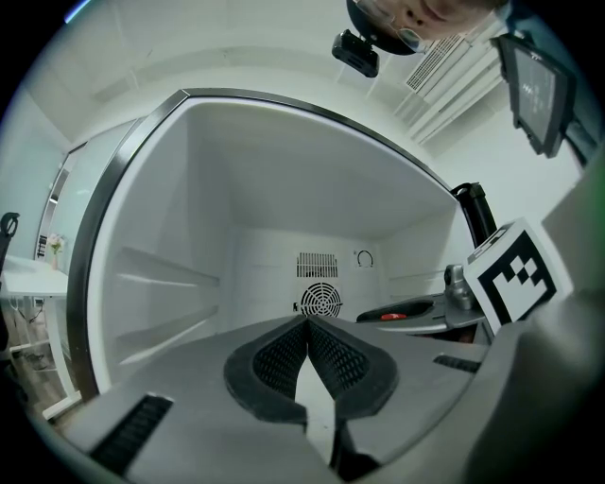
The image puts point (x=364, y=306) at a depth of 27.9 centimetres.
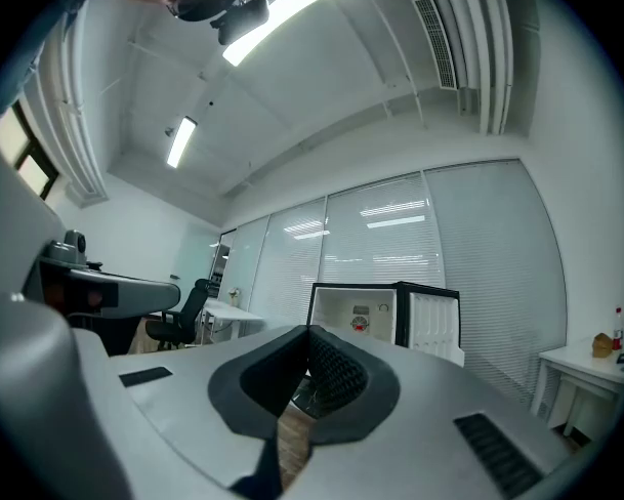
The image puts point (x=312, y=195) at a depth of 204.6 centimetres.
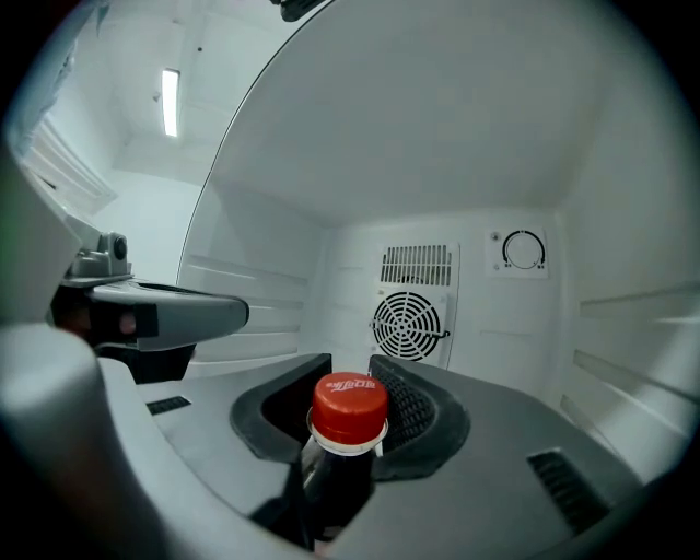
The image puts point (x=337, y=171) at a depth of 13.8 centimetres.
